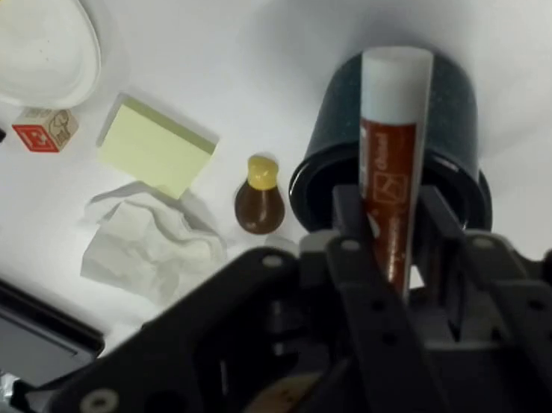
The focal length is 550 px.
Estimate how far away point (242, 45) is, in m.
0.35
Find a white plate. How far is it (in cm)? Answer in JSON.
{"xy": [41, 44], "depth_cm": 39.1}
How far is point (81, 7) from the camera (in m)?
0.35
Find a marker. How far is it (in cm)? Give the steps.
Location: (394, 153)
Edge pixels: (358, 167), (421, 173)
Apparent span = √((421 - 358)² + (173 - 167)²) = 63 px
Physical span ≈ 1.7 cm
Distance = focal length × physical span / apparent span = 550 × 1.7 / 63 = 14.8 cm
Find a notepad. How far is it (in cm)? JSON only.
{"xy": [154, 147], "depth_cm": 42.8}
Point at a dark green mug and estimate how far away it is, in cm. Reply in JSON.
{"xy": [451, 101], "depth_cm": 29.2}
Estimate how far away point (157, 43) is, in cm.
36.5
